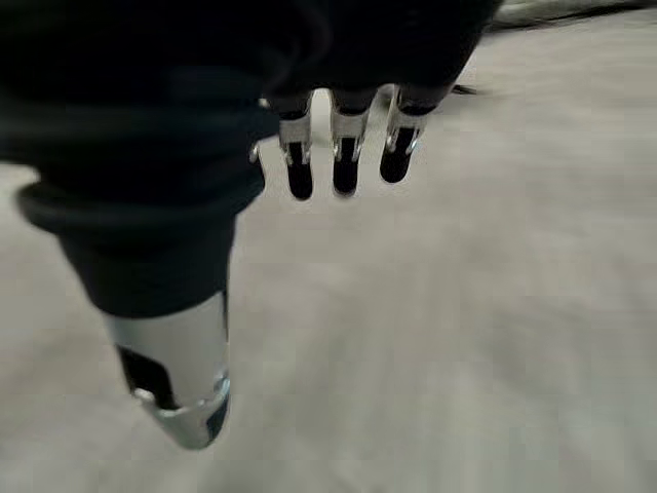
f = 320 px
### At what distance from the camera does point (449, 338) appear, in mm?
Somewhere near 714 mm.

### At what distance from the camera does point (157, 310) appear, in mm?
Somewhere near 63 mm.

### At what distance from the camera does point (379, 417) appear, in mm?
Somewhere near 610 mm.

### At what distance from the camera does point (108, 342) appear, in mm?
Somewhere near 883 mm.

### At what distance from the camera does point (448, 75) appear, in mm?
Somewhere near 74 mm.

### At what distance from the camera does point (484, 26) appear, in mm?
Somewhere near 69 mm.

